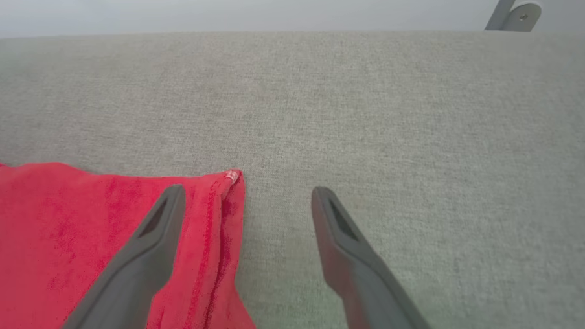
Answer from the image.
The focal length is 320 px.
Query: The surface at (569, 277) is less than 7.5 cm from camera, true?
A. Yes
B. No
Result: B.
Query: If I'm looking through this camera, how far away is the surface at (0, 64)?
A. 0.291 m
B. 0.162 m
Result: A.
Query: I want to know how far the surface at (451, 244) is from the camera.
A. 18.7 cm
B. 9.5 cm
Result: A.
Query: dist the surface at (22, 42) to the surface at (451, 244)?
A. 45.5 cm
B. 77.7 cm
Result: A.
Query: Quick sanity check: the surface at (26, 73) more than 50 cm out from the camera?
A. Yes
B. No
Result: B.
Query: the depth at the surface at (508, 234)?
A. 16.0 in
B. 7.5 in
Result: B.
